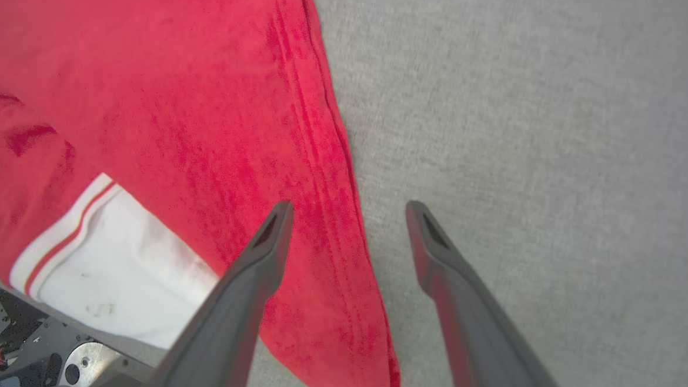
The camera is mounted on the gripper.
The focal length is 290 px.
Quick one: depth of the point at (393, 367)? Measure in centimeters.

13.8

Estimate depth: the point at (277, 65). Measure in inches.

5.6

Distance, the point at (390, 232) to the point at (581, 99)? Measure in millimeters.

120

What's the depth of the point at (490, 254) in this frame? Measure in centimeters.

13.9

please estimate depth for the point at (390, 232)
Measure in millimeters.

145

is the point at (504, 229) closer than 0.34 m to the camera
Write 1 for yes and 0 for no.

1

